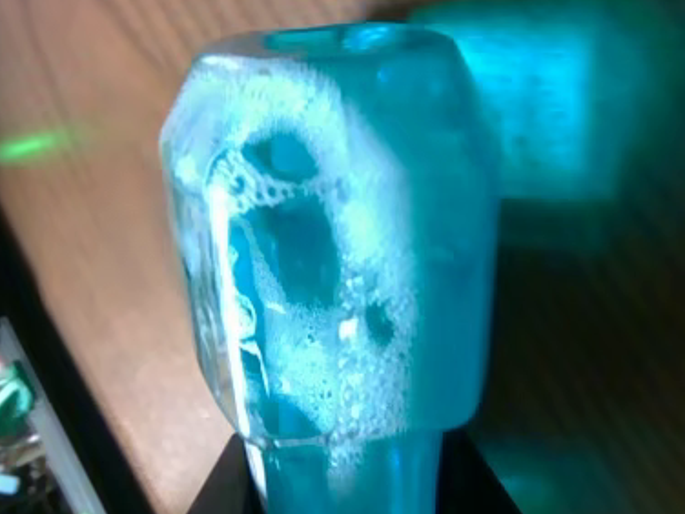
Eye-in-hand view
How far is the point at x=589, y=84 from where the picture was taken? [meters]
0.083 m
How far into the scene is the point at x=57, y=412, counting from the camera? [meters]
0.291 m
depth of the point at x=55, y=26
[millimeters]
197 mm
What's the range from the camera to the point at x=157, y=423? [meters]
0.239 m
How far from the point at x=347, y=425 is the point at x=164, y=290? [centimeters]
14.7 cm
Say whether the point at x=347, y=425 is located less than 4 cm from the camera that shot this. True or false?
false
